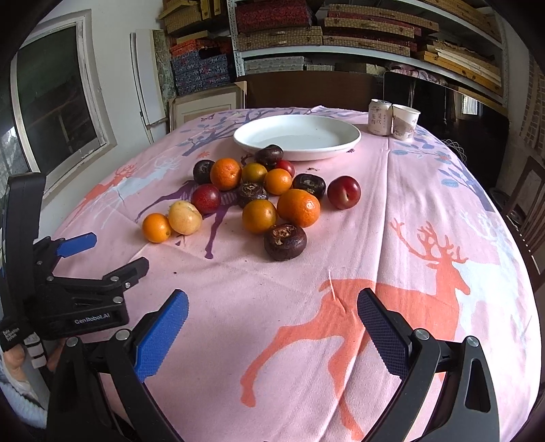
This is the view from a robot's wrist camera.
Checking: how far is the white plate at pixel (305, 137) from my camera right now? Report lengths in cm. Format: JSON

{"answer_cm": 42.2}

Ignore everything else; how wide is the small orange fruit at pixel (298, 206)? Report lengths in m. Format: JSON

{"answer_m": 0.045}

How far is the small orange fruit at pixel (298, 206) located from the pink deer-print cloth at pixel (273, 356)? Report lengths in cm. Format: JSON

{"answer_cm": 13.8}

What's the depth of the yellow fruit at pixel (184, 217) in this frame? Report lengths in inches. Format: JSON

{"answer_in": 8.6}

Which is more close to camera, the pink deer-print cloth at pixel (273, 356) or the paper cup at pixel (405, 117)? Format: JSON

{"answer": "pink deer-print cloth"}

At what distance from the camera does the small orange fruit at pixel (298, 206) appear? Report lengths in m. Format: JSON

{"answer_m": 0.205}

